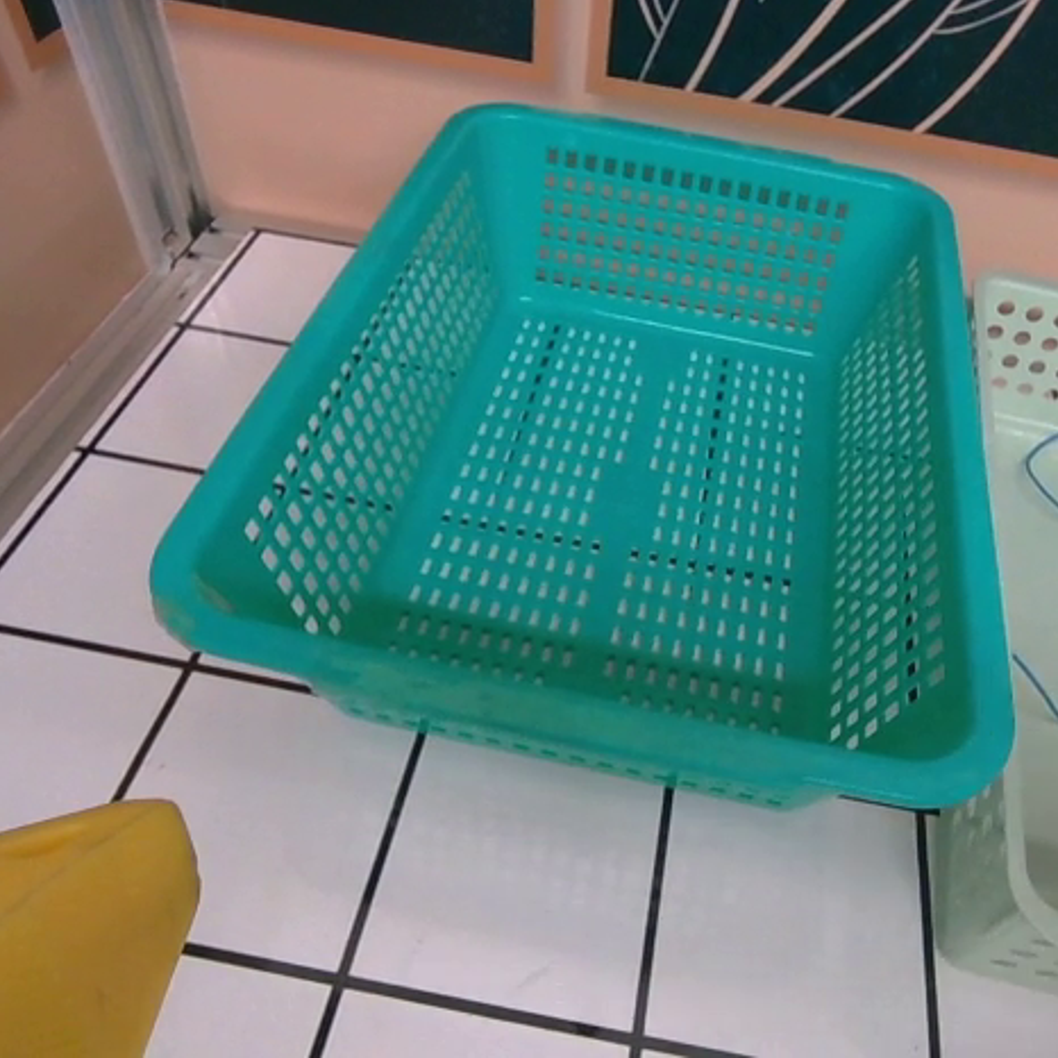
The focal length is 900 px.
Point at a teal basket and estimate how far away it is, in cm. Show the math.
Position in the image: (332, 491)
Edge pixels: (270, 379), (988, 519)
Size in the image = sqrt((988 - 270)^2 + (519 - 379)^2) = 732 px
Real size ≈ 26.1 cm
Distance from the camera = focal length * real size / size in the image = 900 * 26.1 / 732 = 32.1 cm
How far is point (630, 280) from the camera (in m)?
0.52
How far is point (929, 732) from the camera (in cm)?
28.0
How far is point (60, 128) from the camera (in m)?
0.48
